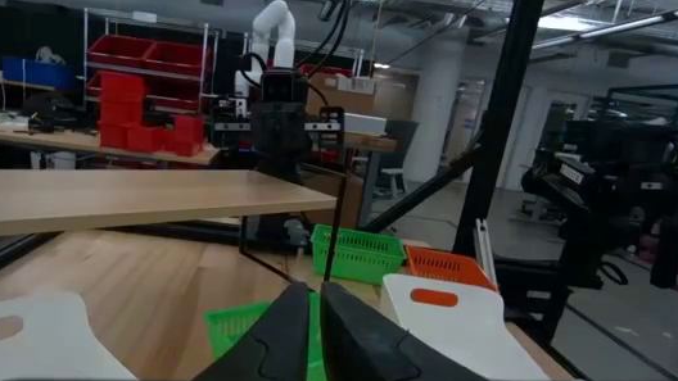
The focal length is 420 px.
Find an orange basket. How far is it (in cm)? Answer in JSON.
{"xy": [441, 266], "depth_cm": 66.7}
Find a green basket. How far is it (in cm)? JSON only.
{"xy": [370, 254], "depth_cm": 66.4}
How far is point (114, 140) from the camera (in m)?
2.19
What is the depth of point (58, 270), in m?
0.57
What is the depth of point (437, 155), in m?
4.85
